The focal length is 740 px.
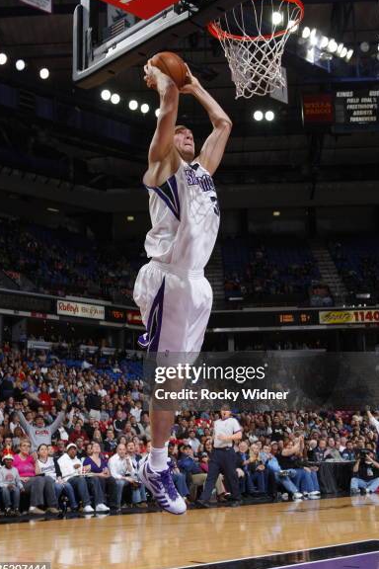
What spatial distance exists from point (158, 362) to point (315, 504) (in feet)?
35.9

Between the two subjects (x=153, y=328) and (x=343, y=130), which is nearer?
(x=153, y=328)

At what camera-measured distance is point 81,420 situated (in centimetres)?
1469

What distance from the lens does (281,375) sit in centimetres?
688

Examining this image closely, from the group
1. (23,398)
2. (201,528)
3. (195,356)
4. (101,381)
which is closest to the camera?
(195,356)

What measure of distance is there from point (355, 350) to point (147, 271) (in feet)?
100

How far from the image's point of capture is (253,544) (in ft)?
26.6

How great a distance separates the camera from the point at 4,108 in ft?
78.6

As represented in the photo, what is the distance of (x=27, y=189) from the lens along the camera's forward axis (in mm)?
30823

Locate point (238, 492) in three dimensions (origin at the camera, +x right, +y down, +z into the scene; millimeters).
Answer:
(868, 3690, 13082)

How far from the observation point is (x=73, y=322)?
28.6 meters

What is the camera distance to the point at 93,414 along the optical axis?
17658 mm

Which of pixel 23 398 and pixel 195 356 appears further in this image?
pixel 23 398

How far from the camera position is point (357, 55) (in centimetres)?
1897

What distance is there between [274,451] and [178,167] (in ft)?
39.8

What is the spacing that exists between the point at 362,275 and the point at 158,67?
30647mm

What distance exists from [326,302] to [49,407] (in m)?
16.7

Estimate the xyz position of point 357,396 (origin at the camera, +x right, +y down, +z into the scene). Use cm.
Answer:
(413, 275, 1806)

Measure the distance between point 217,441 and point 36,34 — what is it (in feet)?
59.5

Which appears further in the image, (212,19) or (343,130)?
(343,130)

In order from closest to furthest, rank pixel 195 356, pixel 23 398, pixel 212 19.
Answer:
pixel 195 356
pixel 212 19
pixel 23 398

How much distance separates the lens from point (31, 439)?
12.7 m

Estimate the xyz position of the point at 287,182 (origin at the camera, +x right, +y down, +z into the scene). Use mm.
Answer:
(4519, -4701, 33819)
